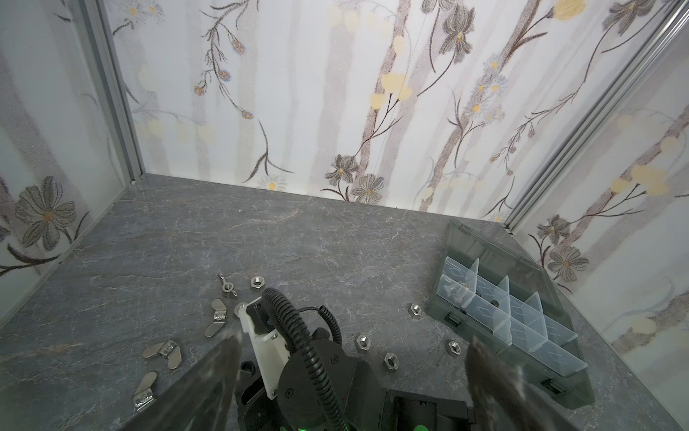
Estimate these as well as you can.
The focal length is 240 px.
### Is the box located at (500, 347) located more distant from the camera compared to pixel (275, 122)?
no

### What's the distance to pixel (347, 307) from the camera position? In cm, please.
Roughly 45.7 centimeters.

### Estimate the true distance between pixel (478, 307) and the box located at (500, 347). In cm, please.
~7.7 centimeters

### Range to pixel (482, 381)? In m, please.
It's roughly 0.081 meters from the lens.

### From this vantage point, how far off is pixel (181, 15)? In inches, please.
Approximately 17.6 inches.

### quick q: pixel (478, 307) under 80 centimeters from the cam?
yes

